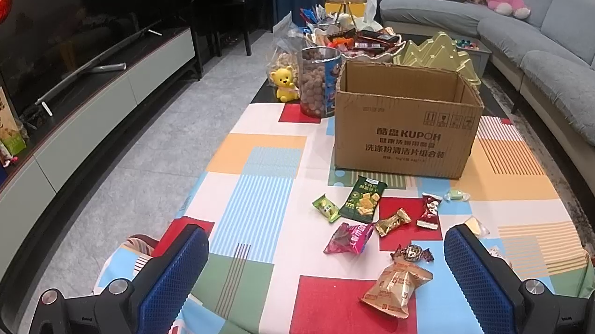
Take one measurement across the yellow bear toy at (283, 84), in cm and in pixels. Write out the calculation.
Real size ≈ 8.4 cm
Edges: (279, 69), (288, 101)
Apparent size = √((288 - 279)² + (101 - 69)²) = 33 px
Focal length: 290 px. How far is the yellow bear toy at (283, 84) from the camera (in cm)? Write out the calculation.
Distance from the camera = focal length · real size / apparent size = 290 · 8.4 / 33 = 73.8 cm
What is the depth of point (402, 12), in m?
1.888
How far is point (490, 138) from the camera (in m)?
0.583
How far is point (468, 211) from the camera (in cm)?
42.1
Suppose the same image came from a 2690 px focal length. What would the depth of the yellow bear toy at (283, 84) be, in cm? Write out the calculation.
Distance from the camera = focal length · real size / apparent size = 2690 · 8.4 / 33 = 684.7 cm
